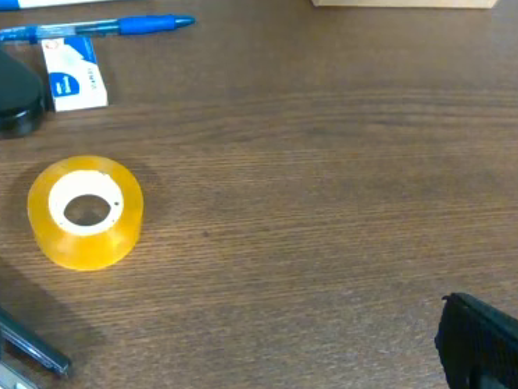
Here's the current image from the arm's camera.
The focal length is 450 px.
The blue pen at (132, 25) has a depth from the camera of three hundred nineteen millimetres.
To fit around the tape roll at (87, 247), the fingers should spread fifty-two millimetres.
The segment joining the blue pen at (132, 25) and the tape roll at (87, 247) has a length of one hundred seventy-five millimetres.
Measured from the camera, the tape roll at (87, 247) is two hundred seven millimetres away.
